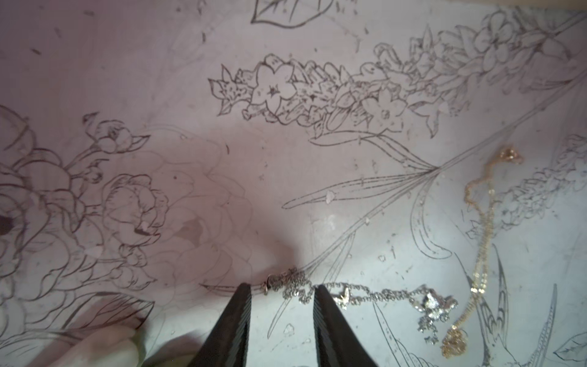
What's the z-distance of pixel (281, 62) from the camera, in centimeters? 8.9 cm
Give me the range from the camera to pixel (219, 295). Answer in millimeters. 108 mm
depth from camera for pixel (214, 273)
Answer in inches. 4.1 in
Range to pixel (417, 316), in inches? 5.0 in
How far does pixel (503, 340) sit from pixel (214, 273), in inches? 7.8 in
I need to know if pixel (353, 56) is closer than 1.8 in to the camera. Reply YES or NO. NO
